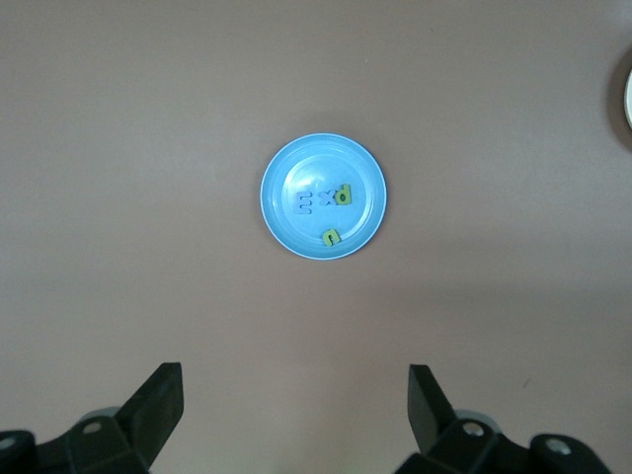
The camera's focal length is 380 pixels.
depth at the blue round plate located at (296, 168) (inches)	24.2
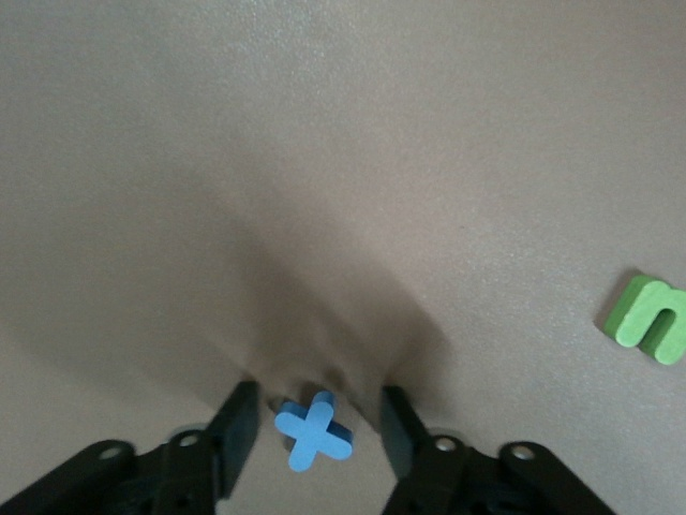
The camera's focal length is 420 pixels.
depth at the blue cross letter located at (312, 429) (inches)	5.7
